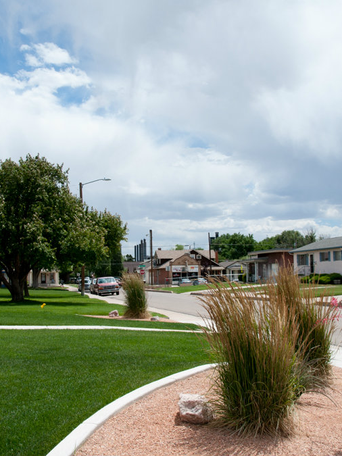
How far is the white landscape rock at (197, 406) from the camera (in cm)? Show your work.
Edge pixels: (179, 408), (211, 408)
Physical size ≈ 29.5 cm
Apparent size = 211 - 179 = 32 px
Focal length ≈ 530 px
Depth = focal length · physical size / apparent size = 530 · 29.5 / 32 = 488.6 cm
